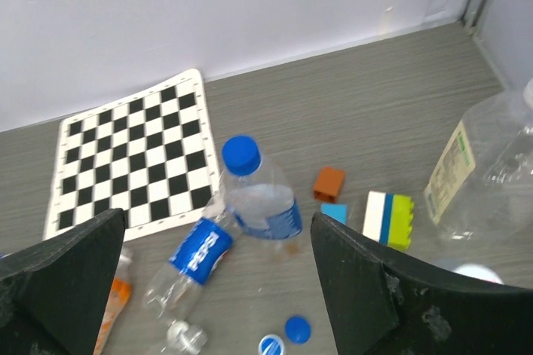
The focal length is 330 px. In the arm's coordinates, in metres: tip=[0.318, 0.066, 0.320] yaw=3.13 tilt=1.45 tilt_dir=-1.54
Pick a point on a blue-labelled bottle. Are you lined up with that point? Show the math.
Blue-labelled bottle: at (261, 203)
Where the gripper would land if lowered straight down: (292, 322)
Gap right in the image: about -0.002 m
Gap up in the image: about 0.081 m
Image right, in the arm's axes = (cos(yaw), sin(yaw)) = (cos(3.13), sin(3.13)) = (-1.000, 0.012)
Image up, in the arm's axes = (-sin(yaw), cos(yaw)) = (-0.012, -1.000)
Move = gap right * image right + gap up * image up = -0.002 * (-1.000, 0.012) + 0.081 * (-0.012, -1.000) = (0.001, -0.081) m
Target = tip + move = (0.318, 0.066) + (0.001, -0.081) = (0.319, -0.015) m
Length of the move = sqrt(0.001^2 + (-0.081)^2) = 0.081 m
Lined up (within 0.02 m)? 0.081 >= 0.02, so no
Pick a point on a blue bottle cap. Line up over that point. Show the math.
Blue bottle cap: at (240, 154)
Where the gripper would land if lowered straight down: (292, 322)
Gap right in the image: about -0.005 m
Gap up in the image: about 0.095 m
Image right, in the arm's axes = (cos(yaw), sin(yaw)) = (cos(3.13), sin(3.13)) = (-1.000, 0.012)
Image up, in the arm's axes = (-sin(yaw), cos(yaw)) = (-0.012, -1.000)
Move = gap right * image right + gap up * image up = -0.005 * (-1.000, 0.012) + 0.095 * (-0.012, -1.000) = (0.004, -0.095) m
Target = tip + move = (0.318, 0.066) + (0.004, -0.095) = (0.322, -0.029) m
Length of the move = sqrt(0.004^2 + (-0.095)^2) = 0.095 m
Already lined up (within 0.02 m)? 0.095 >= 0.02, so no
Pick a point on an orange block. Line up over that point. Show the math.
Orange block: at (327, 186)
Where the gripper would land if lowered straight down: (292, 322)
Gap right in the image: about 0.067 m
Gap up in the image: about 0.163 m
Image right, in the arm's axes = (cos(yaw), sin(yaw)) = (cos(3.13), sin(3.13)) = (-1.000, 0.012)
Image up, in the arm's axes = (-sin(yaw), cos(yaw)) = (-0.012, -1.000)
Move = gap right * image right + gap up * image up = 0.067 * (-1.000, 0.012) + 0.163 * (-0.012, -1.000) = (-0.069, -0.162) m
Target = tip + move = (0.318, 0.066) + (-0.069, -0.162) = (0.249, -0.096) m
Length of the move = sqrt((-0.069)^2 + (-0.162)^2) = 0.176 m
Already lined up (within 0.02 m)? 0.176 >= 0.02, so no
